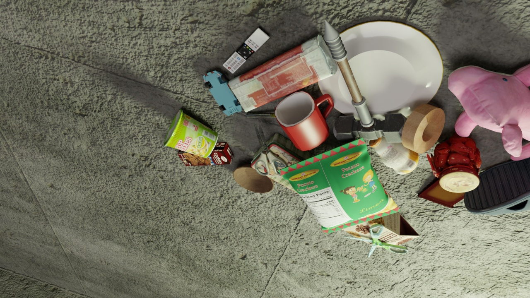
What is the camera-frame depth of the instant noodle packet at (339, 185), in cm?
87.4
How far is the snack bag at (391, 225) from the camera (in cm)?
102.0
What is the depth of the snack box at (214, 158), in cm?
101.3
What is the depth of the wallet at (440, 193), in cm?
89.6
